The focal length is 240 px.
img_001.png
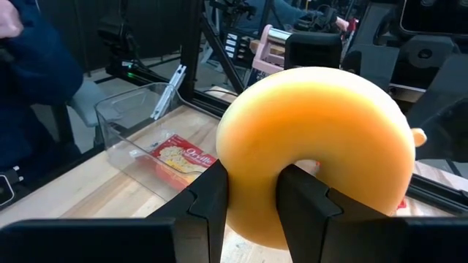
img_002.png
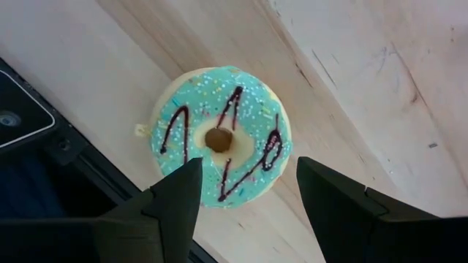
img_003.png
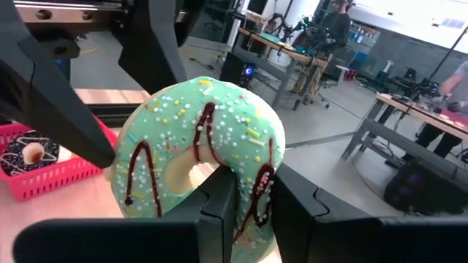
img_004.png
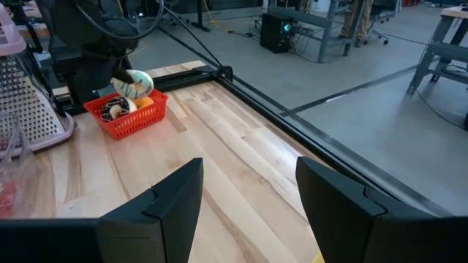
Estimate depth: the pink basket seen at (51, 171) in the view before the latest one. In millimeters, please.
Approximately 315 mm.
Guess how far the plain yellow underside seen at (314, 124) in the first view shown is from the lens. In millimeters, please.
Approximately 82 mm.
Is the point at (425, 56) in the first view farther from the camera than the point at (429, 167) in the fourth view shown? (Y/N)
N.
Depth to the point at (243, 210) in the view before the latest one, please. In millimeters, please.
Approximately 89 mm.
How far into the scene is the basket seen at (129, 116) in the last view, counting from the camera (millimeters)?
Approximately 498 mm.
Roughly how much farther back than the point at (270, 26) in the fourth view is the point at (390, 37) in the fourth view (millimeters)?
Approximately 759 mm.
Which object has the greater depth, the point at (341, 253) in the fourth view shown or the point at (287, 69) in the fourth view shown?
The point at (287, 69) in the fourth view shown.
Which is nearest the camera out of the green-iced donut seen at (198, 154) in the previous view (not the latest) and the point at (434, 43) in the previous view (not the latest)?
The green-iced donut seen at (198, 154) in the previous view (not the latest).
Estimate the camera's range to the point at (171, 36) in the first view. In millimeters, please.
Approximately 3478 mm.
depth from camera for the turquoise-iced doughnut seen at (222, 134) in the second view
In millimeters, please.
Approximately 133 mm.
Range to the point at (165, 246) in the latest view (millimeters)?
Approximately 60 mm.
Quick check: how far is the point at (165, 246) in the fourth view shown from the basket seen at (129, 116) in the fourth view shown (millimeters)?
Approximately 485 mm.
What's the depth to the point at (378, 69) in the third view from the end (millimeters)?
Approximately 146 mm.
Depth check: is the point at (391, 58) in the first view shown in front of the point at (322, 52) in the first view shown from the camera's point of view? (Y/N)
Y.
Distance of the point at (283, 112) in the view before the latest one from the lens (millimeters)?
Approximately 3524 mm.
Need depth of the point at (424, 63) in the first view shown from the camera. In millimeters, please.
Approximately 151 mm.
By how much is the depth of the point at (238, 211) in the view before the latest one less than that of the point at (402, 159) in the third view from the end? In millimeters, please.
75 mm.
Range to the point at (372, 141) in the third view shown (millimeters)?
Approximately 3051 mm.
